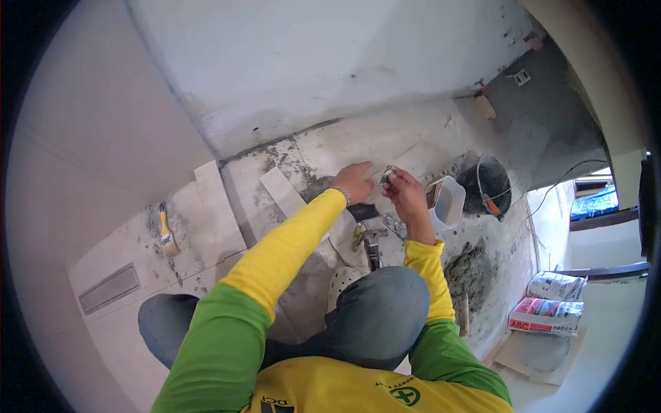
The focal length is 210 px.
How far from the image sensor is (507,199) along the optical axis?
2.301ft

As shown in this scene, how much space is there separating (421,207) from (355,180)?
150mm

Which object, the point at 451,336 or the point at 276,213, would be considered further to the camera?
the point at 276,213

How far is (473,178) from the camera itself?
68.7 cm

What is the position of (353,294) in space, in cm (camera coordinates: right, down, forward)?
(3.3, 13.2, 30.8)

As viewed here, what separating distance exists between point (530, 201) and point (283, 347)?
1664 millimetres

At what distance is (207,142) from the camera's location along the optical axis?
48.2 centimetres

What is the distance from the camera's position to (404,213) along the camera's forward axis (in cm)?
44.5

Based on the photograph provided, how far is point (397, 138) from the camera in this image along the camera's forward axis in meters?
0.805

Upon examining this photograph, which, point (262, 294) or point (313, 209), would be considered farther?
point (313, 209)

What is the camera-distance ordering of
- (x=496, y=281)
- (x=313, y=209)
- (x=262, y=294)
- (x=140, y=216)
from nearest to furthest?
(x=262, y=294)
(x=313, y=209)
(x=140, y=216)
(x=496, y=281)

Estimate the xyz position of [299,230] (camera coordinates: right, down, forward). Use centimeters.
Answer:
(-4.9, 3.4, 32.6)

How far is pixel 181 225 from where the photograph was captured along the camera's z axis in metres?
0.573

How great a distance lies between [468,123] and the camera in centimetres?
91.5

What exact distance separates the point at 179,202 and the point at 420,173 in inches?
35.21

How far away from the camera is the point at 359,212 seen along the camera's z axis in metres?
0.624

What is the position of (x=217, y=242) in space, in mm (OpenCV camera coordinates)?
(-334, 101, 557)

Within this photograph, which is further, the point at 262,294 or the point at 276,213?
the point at 276,213

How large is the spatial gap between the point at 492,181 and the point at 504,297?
26.03 inches

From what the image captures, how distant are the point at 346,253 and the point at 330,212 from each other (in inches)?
13.53

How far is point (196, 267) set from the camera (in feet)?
1.866

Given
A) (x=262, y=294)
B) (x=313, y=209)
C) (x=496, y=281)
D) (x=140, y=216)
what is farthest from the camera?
(x=496, y=281)

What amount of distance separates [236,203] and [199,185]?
0.142 metres
